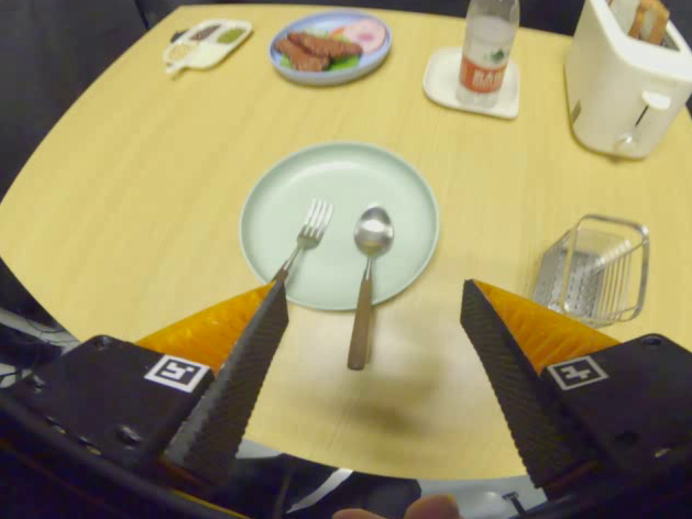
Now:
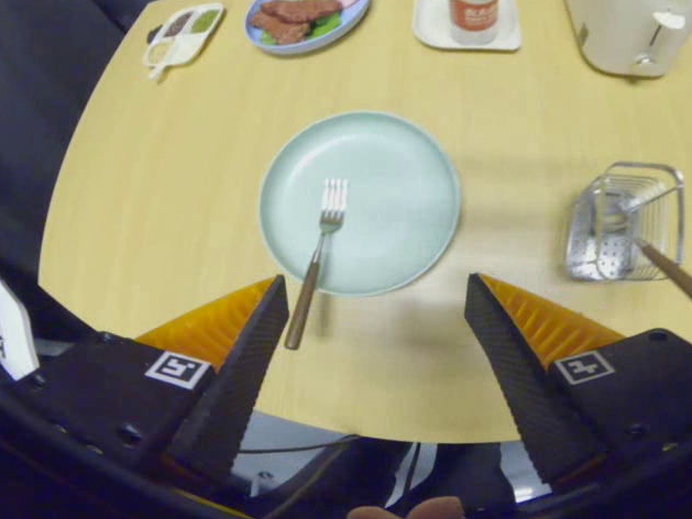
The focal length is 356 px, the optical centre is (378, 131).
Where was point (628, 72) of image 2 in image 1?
[612, 151]
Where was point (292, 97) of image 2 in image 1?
[297, 121]
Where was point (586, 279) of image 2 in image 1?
hidden
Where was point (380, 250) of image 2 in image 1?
[350, 271]
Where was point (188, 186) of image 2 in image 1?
[174, 180]
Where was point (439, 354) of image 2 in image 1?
[389, 382]
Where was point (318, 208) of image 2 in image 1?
[300, 223]
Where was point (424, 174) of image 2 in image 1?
[407, 209]
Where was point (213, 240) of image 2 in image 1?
[185, 234]
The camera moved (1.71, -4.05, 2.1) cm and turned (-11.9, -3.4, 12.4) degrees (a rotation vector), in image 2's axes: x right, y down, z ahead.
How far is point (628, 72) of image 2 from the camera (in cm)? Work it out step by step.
Same point in image 1: (612, 151)
Lens distortion: too large to triangulate
Depth ≈ 33.7 cm
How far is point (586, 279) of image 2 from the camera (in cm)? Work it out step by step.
Same point in image 1: hidden, so can't triangulate
Depth ≈ 24.4 cm
